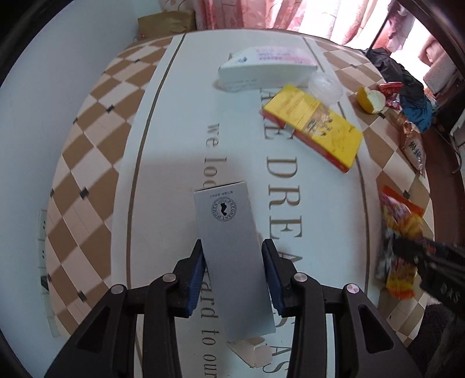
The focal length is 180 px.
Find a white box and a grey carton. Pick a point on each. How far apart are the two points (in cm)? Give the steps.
White box: at (267, 68), depth: about 14.8 cm
Grey carton: at (231, 250), depth: about 9.7 cm
Offset across the image: about 16.7 cm
Depth offset = 14.8 - 9.7 = 5.1 cm
Straight-line distance = sqrt(offset across the image^2 + depth offset^2) = sqrt(16.7^2 + 5.1^2) = 17.5 cm
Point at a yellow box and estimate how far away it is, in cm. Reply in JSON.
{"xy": [315, 125], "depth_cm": 13.9}
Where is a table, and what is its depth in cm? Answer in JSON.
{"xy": [174, 122], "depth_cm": 15.7}
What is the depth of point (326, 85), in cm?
15.9
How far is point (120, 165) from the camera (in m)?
0.148
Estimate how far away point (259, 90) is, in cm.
16.6
